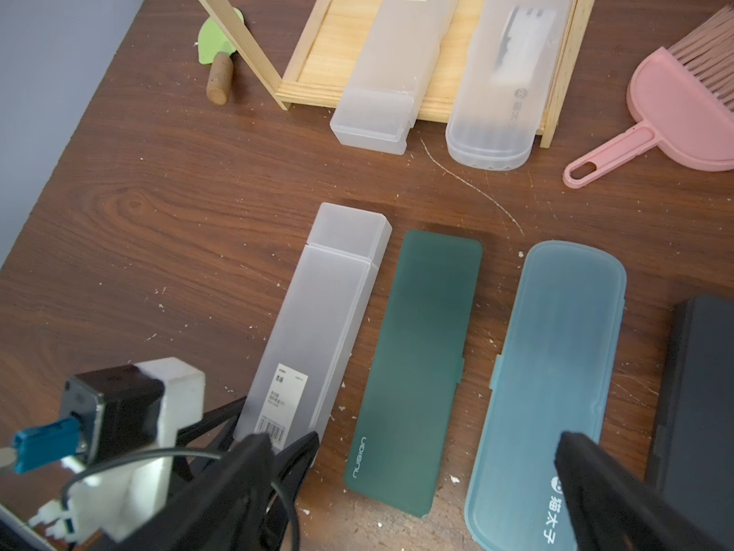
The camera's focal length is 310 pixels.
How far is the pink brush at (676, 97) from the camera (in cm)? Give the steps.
Physical size ≈ 12.1 cm
Opposite edges: (653, 53), (717, 171)
Size in the image = √((717 − 653)² + (171 − 53)²) = 134 px
Depth = focal length × physical size ÷ size in the image = 310 × 12.1 ÷ 134 = 28.0 cm
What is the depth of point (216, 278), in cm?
34.6
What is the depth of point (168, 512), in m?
0.064
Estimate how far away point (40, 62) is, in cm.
47.5
